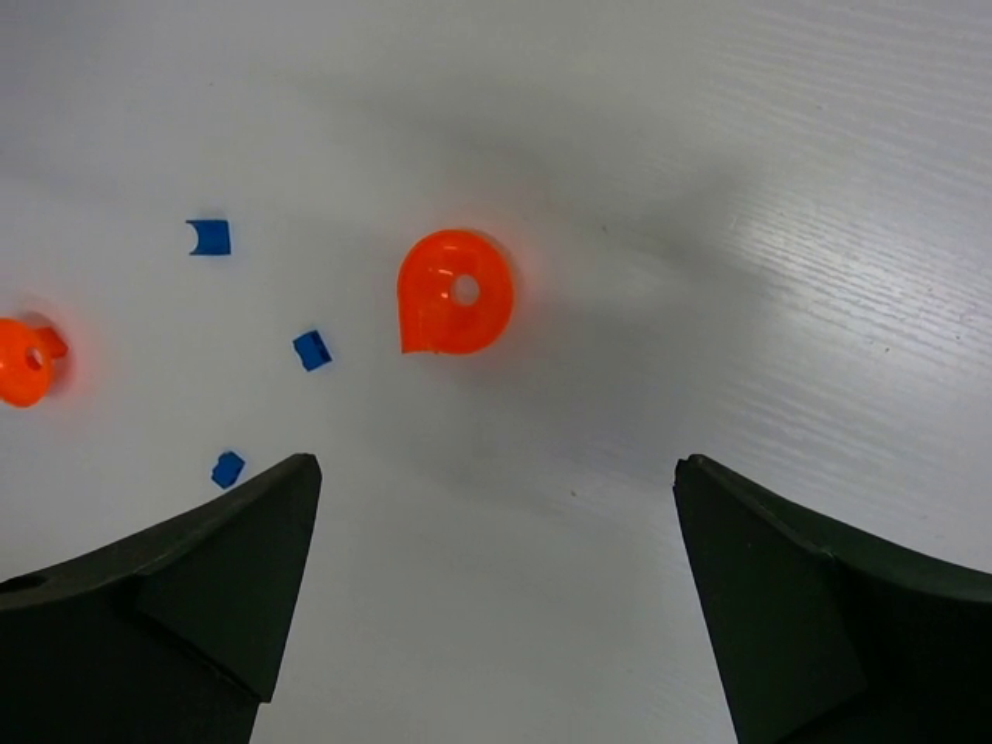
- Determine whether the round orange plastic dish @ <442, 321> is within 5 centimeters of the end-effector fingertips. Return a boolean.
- False
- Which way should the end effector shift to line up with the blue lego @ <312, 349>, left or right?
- For the blue lego @ <312, 349>, it's left.
